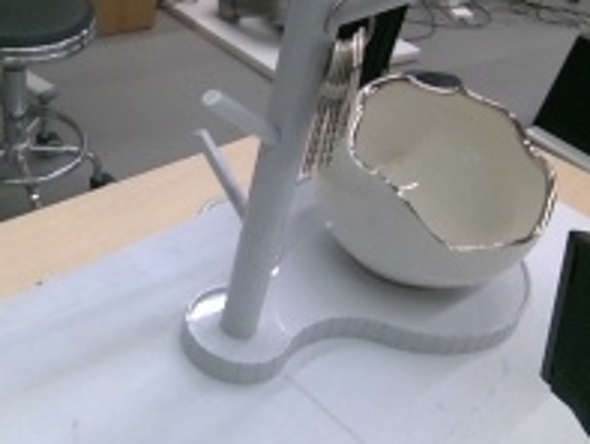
1. Please estimate how far the white egg-shell bowl seen at (441, 178) lies from the tall pegged pole seen at (286, 145).
About 20.1 cm, straight-line.
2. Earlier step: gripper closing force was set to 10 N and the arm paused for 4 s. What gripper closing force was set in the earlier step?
10 N
3. Say the depth of the spot at pixel (37, 238).
Close to 41.2 cm.
4. Please determine whether the tall pegged pole seen at (286, 145) is closer to the camera than the white egg-shell bowl seen at (441, 178).
yes
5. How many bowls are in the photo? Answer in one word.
One
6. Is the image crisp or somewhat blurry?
Somewhat blurry
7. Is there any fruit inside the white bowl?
No, there is no fruit in the bowl.
8. Where along the depth axis is the spot at pixel (118, 106), counting from the camera?
About 182.1 cm from the camera.
